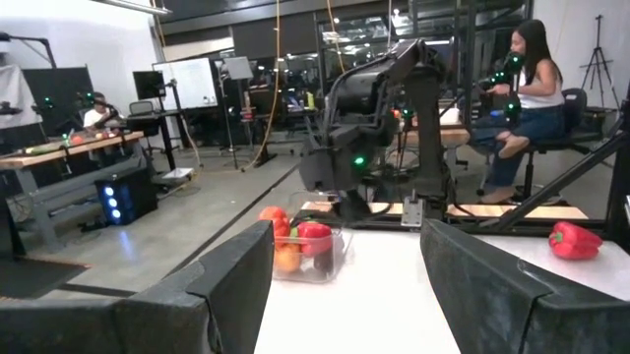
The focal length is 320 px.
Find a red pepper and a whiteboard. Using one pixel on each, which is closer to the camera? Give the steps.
Red pepper: pixel (574, 242), depth ≈ 60.9 cm
Whiteboard: pixel (191, 72), depth ≈ 444.7 cm
Comparison: 60.9 < 444.7
Closer to the camera: red pepper
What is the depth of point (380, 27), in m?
4.441
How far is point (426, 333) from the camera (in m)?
0.494
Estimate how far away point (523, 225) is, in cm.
75.1
